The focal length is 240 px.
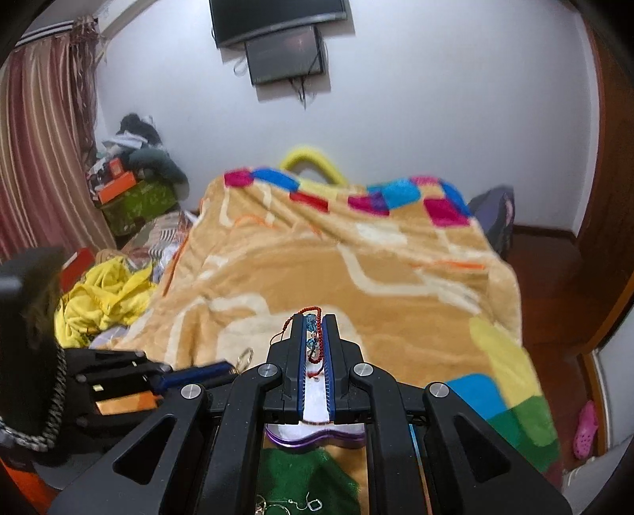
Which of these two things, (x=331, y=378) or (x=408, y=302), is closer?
(x=331, y=378)

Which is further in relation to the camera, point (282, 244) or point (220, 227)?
point (220, 227)

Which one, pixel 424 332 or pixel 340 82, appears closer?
pixel 424 332

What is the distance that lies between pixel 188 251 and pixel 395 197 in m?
0.563

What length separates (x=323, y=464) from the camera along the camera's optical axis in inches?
5.77

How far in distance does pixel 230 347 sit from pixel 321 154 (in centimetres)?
124.8

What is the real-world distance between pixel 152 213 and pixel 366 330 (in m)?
1.667

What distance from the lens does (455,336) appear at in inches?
9.03

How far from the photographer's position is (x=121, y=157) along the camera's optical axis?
1104mm

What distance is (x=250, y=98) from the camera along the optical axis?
114.5cm

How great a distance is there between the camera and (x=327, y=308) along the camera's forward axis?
0.289m

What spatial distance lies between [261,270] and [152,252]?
0.808 m

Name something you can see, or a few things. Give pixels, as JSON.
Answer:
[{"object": "red cord bracelet", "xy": [314, 344]}]

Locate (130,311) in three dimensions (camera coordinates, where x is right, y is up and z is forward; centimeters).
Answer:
(-43.0, -12.1, 47.1)

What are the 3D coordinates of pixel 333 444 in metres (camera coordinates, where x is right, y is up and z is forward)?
(0.021, -0.152, 0.162)

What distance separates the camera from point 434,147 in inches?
43.02

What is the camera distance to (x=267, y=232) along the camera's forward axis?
51.4 centimetres

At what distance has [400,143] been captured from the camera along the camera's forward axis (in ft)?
3.740
